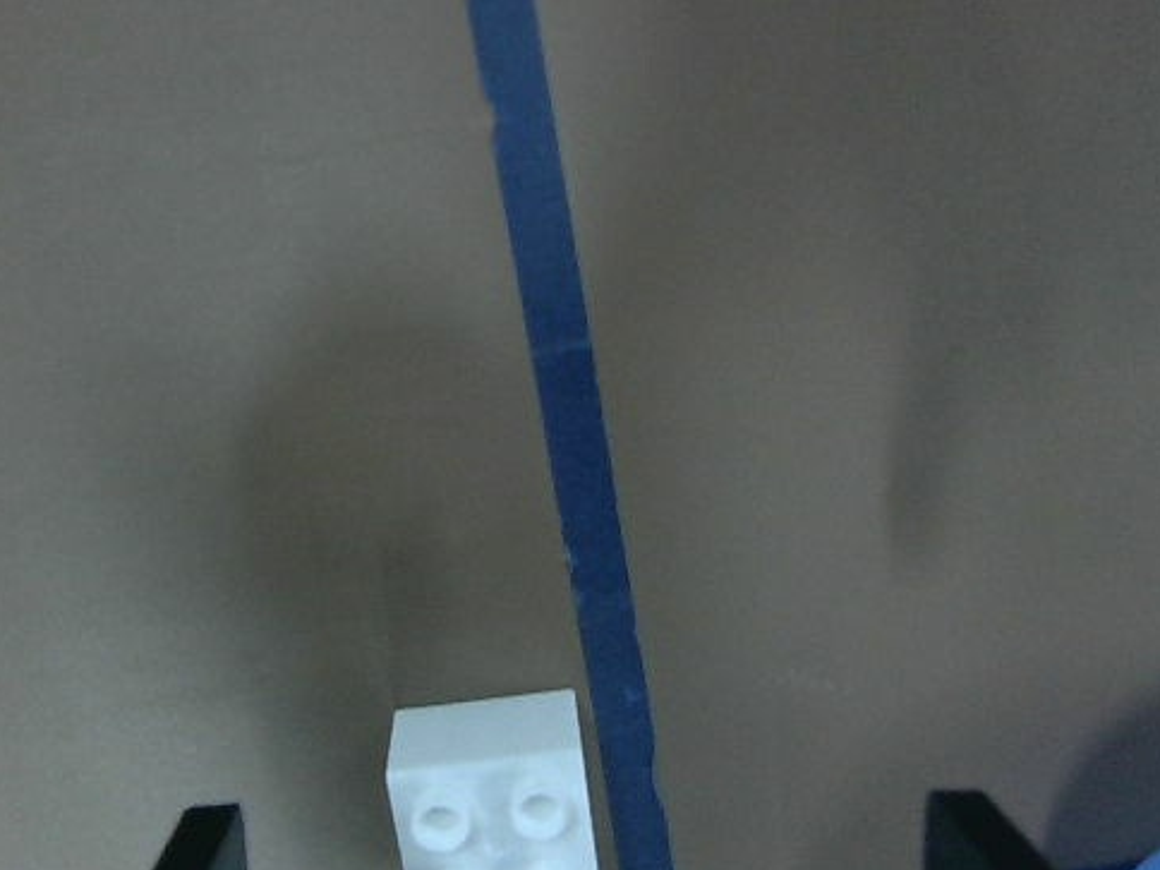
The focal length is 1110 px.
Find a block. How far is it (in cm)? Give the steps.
Pixel: (487, 777)
Edge pixels: (397, 826), (587, 802)
Size in the image = sqrt((587 - 397)^2 + (826 - 802)^2) = 192 px
Physical size ≈ 3.1 cm
Depth = focal length * physical size / size in the image = 1110 * 3.1 / 192 = 17.9 cm
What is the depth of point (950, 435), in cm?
18.4
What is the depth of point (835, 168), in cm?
17.2
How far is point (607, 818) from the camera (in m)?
0.20
